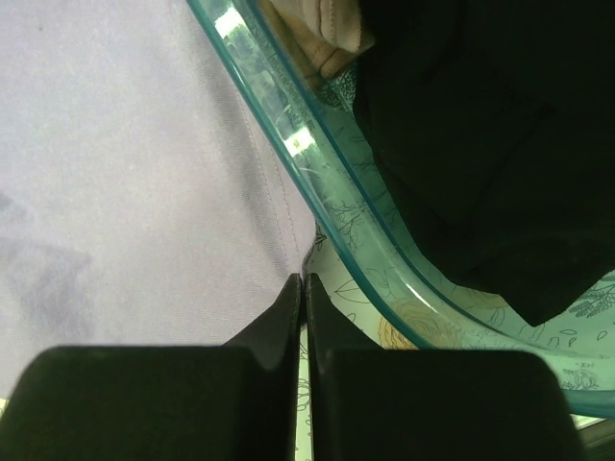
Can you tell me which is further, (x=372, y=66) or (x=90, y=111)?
(x=90, y=111)

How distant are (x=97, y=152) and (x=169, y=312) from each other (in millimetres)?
88

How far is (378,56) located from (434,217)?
0.177ft

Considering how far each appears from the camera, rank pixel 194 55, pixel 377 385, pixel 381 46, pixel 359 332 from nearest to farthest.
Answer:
1. pixel 377 385
2. pixel 359 332
3. pixel 381 46
4. pixel 194 55

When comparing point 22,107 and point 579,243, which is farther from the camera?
point 22,107

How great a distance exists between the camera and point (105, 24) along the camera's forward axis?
170 millimetres

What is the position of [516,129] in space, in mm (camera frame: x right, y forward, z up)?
(57, 102, 29)

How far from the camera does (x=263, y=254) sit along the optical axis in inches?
7.17

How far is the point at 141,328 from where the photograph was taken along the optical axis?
0.647 ft

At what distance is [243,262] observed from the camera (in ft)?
0.61

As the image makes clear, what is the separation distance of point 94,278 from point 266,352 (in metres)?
0.16

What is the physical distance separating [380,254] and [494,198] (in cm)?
3.8

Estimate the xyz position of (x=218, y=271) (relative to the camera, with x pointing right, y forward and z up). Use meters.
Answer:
(-0.044, 0.187, -0.018)

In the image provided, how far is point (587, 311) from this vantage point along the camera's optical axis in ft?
0.55

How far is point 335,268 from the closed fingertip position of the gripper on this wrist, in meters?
0.04

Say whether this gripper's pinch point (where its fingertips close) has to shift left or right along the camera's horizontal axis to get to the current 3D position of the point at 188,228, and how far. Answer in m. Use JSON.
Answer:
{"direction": "left", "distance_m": 0.057}

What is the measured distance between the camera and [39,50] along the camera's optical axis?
0.18 metres

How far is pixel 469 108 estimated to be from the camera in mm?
107

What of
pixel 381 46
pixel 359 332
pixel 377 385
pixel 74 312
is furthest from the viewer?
pixel 74 312

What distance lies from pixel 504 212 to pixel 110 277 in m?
0.18

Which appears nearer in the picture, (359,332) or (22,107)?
(359,332)

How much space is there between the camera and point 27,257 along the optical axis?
200 mm

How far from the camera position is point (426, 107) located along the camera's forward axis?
0.11 m

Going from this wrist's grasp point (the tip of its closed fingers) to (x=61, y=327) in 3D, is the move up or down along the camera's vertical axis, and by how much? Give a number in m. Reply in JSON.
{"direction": "down", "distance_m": 0.031}

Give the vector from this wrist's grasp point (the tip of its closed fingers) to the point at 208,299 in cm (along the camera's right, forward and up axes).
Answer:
(-4.9, 4.1, -1.3)

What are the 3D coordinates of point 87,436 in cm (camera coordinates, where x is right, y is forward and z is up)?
(-1.7, 2.9, -1.6)

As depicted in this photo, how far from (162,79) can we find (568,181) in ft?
0.54
